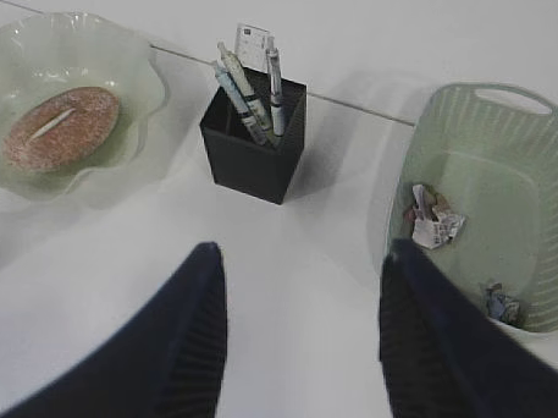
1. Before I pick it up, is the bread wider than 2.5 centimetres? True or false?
True
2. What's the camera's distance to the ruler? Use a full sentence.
Seen from the camera, the ruler lies at a depth of 52.3 centimetres.
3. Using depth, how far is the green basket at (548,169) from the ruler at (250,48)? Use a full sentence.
From the green basket to the ruler it is 30.1 centimetres.
